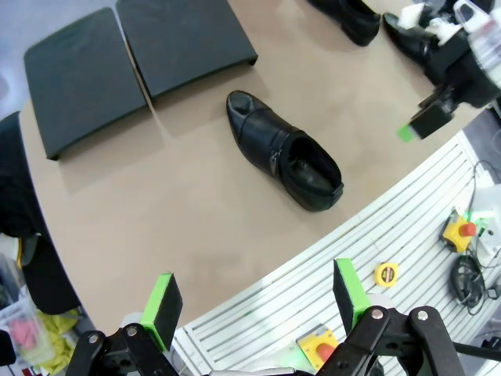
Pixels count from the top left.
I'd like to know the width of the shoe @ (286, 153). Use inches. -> Close to 3.8 inches.
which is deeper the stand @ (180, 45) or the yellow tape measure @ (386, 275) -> The farther one is the yellow tape measure.
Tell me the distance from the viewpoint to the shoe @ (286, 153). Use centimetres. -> Around 44.4 centimetres.
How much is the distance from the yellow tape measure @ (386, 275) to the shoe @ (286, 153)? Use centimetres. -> Close to 42.3 centimetres.
